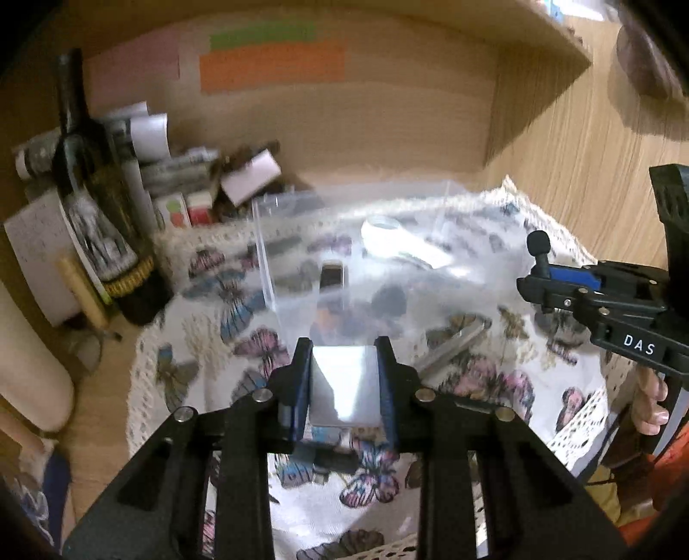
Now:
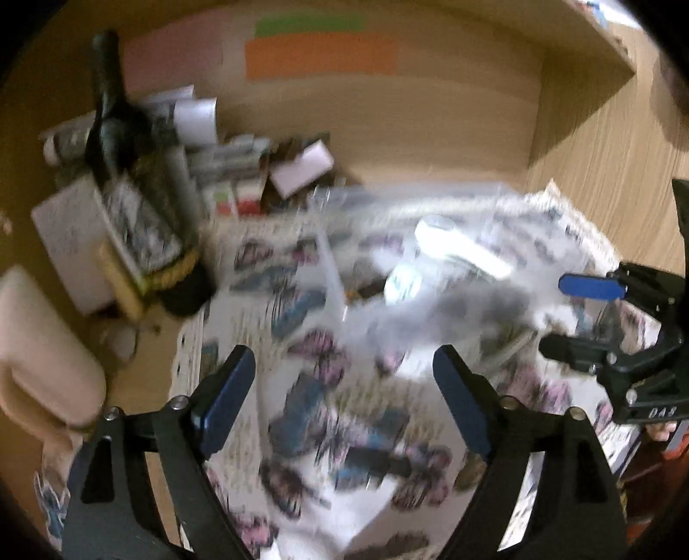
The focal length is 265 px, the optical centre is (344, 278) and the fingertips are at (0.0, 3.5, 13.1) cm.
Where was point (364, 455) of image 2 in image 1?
[308, 450]
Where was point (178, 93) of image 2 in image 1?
[133, 109]
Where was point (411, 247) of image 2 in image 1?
[359, 248]
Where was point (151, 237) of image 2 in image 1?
[108, 246]
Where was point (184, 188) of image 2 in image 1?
[139, 199]
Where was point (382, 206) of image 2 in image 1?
[330, 210]
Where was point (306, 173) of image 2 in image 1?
[255, 181]
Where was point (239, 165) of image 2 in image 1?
[190, 175]
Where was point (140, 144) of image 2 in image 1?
[97, 159]
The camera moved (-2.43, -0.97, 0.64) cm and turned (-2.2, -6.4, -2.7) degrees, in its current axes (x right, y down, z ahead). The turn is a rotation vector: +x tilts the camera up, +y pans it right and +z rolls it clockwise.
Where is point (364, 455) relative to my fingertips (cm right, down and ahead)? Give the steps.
Same point in image 1: (308, 450)
Lens distortion: too large to triangulate
Depth ≈ 14.3 cm
Right of the camera ≈ 1.3 cm
Down from the camera ≈ 11.4 cm
Offset = (right, down, depth) - fingertips = (1.3, 11.4, 14.3) - (0.0, 3.5, 13.1) = (1.3, 7.9, 1.2) cm
Between the fingers? no
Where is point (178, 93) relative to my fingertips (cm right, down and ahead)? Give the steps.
Same point in image 1: (133, 109)
Lens distortion: too large to triangulate
Depth ≈ 15.1 cm
Right of the camera ≈ -14.2 cm
Down from the camera ≈ -15.8 cm
Offset = (right, down, depth) - fingertips = (-14.2, -15.8, 15.1) - (0.0, 3.5, 13.1) = (-14.2, -19.3, 2.0) cm
Between the fingers? no
